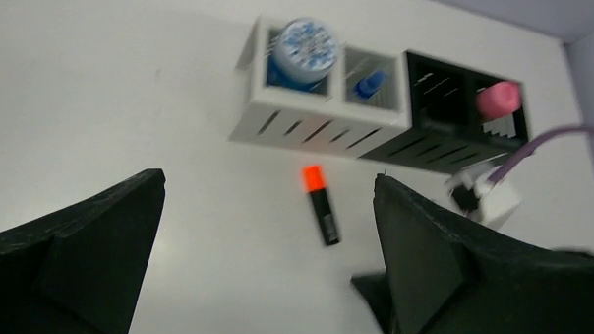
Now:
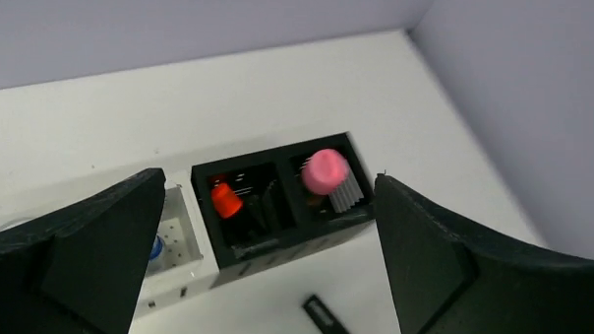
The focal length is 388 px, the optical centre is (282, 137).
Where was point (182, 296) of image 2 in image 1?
[352, 144]
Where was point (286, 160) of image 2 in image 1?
[472, 79]
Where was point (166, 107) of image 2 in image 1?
[361, 13]
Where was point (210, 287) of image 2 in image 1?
[369, 150]
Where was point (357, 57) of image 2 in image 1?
[516, 46]
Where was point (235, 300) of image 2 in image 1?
[373, 173]
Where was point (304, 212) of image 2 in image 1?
[475, 120]
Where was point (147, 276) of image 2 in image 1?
[363, 104]
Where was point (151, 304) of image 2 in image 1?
[339, 135]
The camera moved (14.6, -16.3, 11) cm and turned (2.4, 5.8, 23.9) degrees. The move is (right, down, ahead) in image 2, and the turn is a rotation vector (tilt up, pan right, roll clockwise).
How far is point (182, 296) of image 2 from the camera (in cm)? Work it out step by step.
Same point in image 1: (352, 144)
Lens distortion: small
Without the rotation = (352, 144) rotated by (-2.4, -5.8, -23.9) degrees = (313, 139)
Parallax in y = 139 - 296 = -157 px
Pixels from centre = 139 - 137 = 2 px
Depth = (focal length · move down - pixels from centre · move ahead) / parallax = (388 · (-16.3) - 2 · 11) / (-157) = (-6324.4 - 22) / (-157) = -6346.4 / (-157) = 40.4 cm
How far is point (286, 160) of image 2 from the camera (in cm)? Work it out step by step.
Same point in image 1: (472, 79)
Lens distortion: small
Without the rotation = (472, 79) rotated by (-2.4, -5.8, -23.9) degrees = (391, 36)
Parallax in y = 36 - 160 = -124 px
Pixels from centre = 36 - 137 = -101 px
Depth = (focal length · move down - pixels from centre · move ahead) / parallax = (388 · (-16.3) - (-101) · 11) / (-124) = (-6324.4 - (-1111)) / (-124) = -5213.4 / (-124) = 42.0 cm
